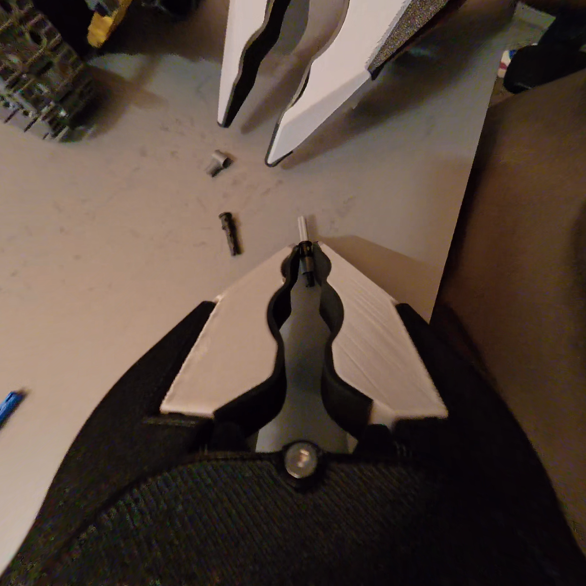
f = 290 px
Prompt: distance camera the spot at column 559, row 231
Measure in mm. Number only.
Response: 135

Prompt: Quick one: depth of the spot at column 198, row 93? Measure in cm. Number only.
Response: 18

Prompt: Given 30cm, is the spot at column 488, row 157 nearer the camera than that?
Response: yes

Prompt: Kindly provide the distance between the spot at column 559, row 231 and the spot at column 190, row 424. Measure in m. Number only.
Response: 0.18

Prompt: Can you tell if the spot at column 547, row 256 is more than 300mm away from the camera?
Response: no

